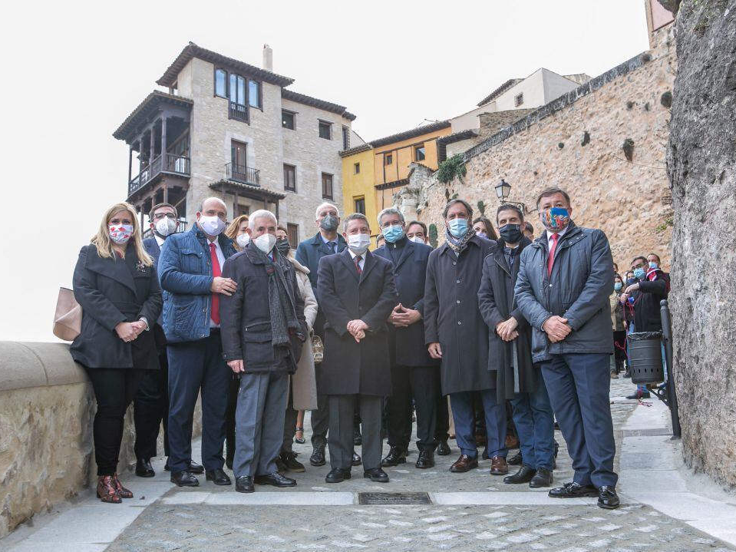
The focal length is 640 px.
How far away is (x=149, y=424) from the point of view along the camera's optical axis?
14.9ft

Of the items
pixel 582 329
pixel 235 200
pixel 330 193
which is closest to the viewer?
pixel 582 329

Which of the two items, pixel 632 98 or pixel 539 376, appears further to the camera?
pixel 632 98

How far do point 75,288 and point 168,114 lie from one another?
26015 millimetres

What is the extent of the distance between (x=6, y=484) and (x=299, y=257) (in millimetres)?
3232

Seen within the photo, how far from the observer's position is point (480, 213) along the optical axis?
67.6 feet

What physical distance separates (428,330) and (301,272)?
1081 millimetres

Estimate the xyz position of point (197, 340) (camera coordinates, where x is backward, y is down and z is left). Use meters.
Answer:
(-4.30, 0.44, 1.15)

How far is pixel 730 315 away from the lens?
370 cm

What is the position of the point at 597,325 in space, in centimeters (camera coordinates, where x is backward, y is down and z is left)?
(-384, 29, -136)

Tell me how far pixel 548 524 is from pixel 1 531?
2.54 metres

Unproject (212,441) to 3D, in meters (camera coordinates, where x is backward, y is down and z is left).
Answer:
(-4.33, 1.13, 1.06)

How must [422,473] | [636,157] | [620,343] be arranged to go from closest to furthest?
[422,473]
[620,343]
[636,157]

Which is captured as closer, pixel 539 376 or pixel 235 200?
pixel 539 376

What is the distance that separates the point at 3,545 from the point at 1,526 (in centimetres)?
10

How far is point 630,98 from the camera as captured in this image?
50.3ft

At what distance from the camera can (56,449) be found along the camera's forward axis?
3.48 m

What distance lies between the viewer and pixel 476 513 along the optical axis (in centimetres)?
337

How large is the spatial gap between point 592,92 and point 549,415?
14.0 metres

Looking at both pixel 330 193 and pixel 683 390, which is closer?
pixel 683 390

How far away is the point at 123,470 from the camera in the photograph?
14.6 ft

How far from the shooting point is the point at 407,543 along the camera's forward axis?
2838 mm

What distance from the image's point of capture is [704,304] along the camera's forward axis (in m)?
3.96
